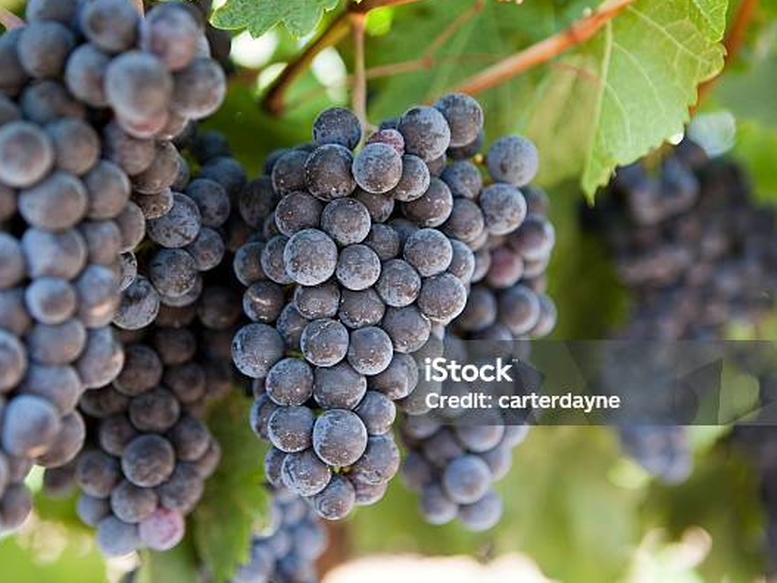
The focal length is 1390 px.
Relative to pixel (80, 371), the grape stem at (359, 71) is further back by 88 mm.
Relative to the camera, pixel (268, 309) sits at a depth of 370 mm.
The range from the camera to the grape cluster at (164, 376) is 400 mm.
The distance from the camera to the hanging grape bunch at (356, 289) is 357 mm.
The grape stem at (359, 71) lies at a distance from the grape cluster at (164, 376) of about 105 mm.
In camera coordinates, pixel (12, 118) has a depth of 313 mm.
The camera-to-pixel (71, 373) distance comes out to 313 mm.
